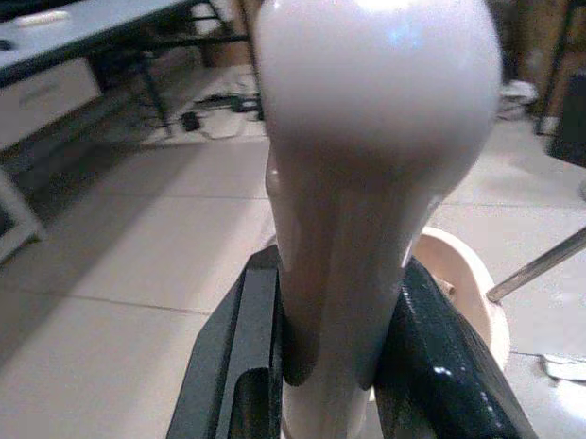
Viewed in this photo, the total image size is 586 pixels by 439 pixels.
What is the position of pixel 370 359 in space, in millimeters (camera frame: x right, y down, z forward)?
(14, 25, 69)

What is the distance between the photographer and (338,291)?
0.056m

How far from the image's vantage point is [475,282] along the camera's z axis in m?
0.503

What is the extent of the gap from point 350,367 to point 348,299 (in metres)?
0.019

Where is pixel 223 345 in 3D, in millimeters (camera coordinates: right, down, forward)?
(-11, 20, 63)

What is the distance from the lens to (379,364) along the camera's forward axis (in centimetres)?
7.2

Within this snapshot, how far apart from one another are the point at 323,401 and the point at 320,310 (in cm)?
2.9

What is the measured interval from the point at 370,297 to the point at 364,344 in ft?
0.040

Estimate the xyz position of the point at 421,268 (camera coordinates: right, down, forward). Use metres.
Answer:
(0.035, 0.013, 0.104)

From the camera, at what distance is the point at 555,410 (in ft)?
2.250

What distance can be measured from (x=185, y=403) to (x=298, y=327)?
0.069 feet

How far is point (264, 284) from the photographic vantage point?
0.069m

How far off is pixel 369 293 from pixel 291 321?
1.7cm

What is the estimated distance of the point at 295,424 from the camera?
0.091 meters

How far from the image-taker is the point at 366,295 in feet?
0.187

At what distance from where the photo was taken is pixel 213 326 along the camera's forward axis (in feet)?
0.228

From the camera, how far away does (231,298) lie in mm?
87
